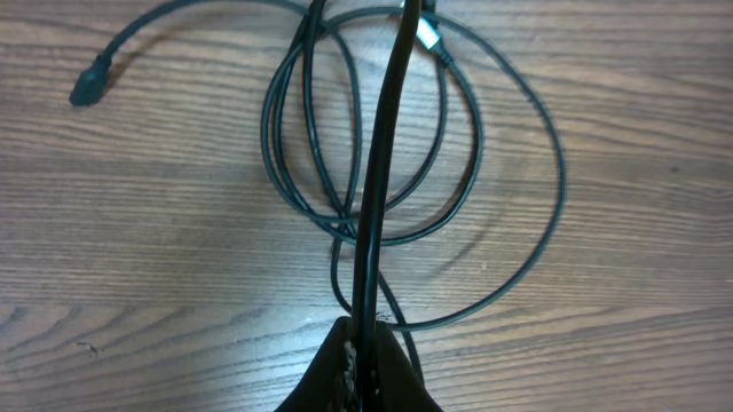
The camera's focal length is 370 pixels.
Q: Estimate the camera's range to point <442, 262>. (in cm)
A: It's about 24.8 cm away.
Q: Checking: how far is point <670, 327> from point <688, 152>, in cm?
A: I'd say 13.4 cm.
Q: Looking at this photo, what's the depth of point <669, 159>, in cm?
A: Close to 25.0 cm.
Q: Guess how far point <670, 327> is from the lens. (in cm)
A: It's 28.1 cm away.
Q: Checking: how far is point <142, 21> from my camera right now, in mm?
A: Maybe 195 mm.
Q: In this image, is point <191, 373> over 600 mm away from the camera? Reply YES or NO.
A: NO
